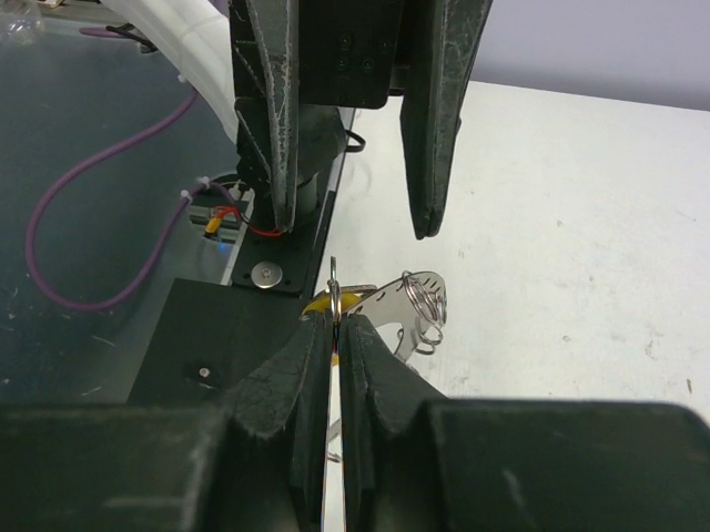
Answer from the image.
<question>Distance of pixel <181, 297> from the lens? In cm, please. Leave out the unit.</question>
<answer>44.9</answer>
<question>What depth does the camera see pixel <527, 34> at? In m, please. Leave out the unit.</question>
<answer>0.607</answer>
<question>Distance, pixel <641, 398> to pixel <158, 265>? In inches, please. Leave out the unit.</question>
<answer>18.2</answer>
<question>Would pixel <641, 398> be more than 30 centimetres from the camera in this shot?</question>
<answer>Yep</answer>
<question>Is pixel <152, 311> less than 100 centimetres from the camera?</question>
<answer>Yep</answer>
